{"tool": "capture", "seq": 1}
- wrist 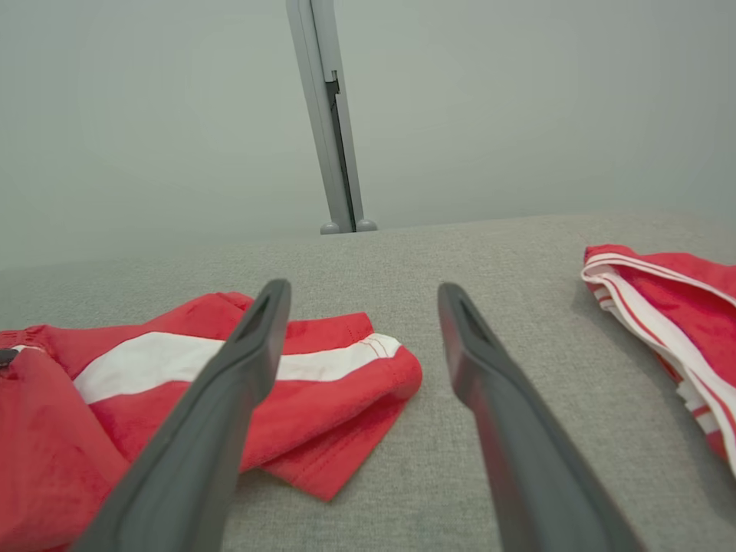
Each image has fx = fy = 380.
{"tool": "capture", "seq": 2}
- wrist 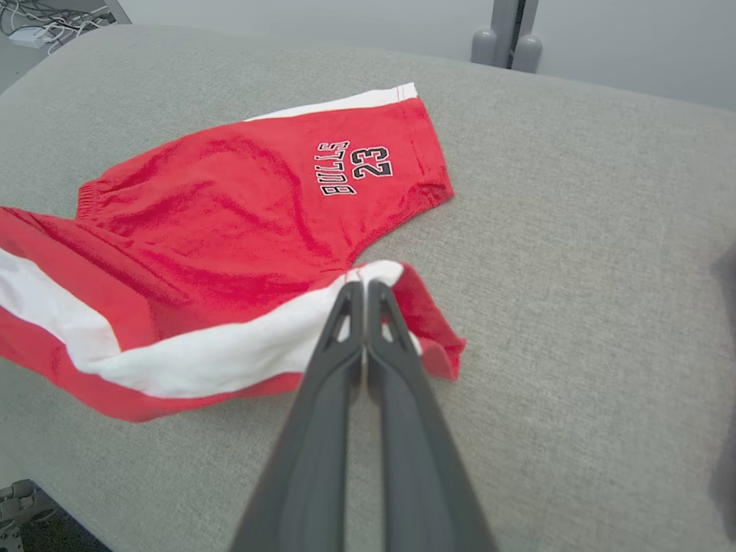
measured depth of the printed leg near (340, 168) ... 30.5 centimetres
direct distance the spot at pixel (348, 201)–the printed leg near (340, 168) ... 3.5 centimetres
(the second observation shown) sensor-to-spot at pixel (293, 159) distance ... 30.8 centimetres
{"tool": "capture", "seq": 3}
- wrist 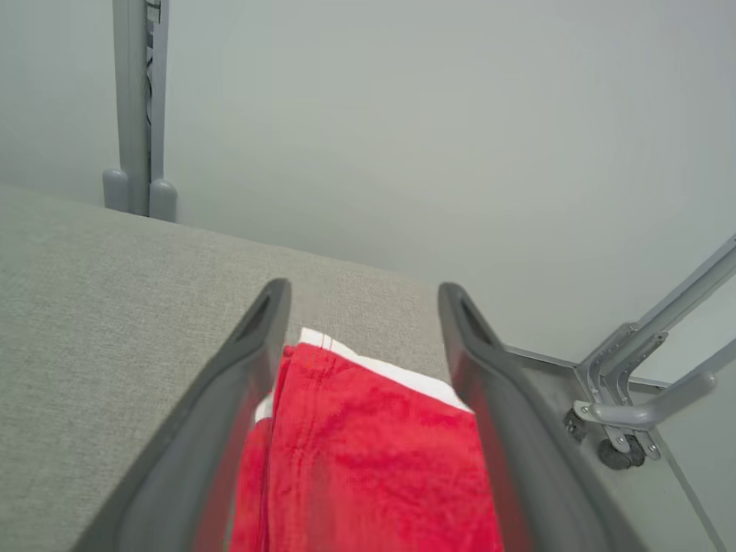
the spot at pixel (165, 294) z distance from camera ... 27.6 centimetres
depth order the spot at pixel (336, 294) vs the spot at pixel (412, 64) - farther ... The spot at pixel (412, 64)
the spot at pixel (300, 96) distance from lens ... 52.4 centimetres
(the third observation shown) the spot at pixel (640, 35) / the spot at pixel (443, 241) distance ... 40.2 centimetres
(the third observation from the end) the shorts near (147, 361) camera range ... 20.4 centimetres
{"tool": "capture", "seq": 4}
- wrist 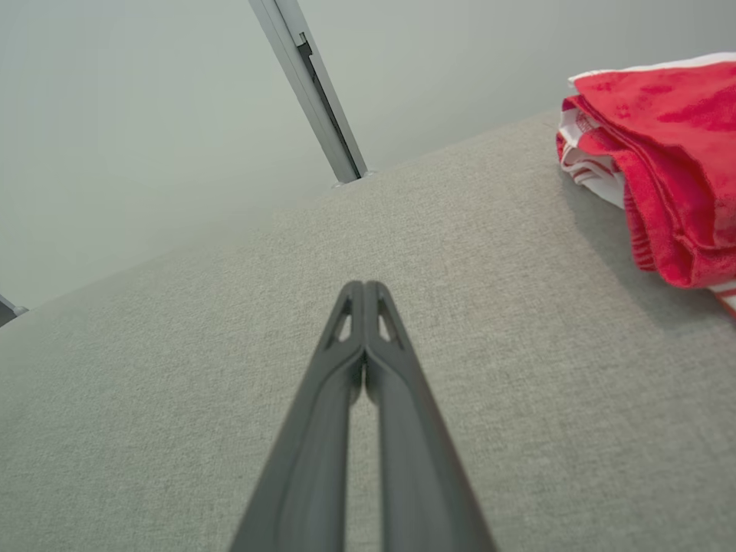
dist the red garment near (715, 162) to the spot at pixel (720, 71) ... 11.0 centimetres
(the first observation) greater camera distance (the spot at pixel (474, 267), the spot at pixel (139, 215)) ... The spot at pixel (139, 215)
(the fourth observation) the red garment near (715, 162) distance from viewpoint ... 14.6 centimetres
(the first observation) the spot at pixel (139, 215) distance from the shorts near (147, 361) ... 68.1 centimetres
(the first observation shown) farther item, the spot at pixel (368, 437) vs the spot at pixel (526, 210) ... The spot at pixel (526, 210)
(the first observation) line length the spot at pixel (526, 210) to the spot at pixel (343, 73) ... 39.0 centimetres
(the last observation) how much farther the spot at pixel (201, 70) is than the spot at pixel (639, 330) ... 45.0 centimetres
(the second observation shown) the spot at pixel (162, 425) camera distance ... 24.4 centimetres
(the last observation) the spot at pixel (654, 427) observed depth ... 14.9 centimetres
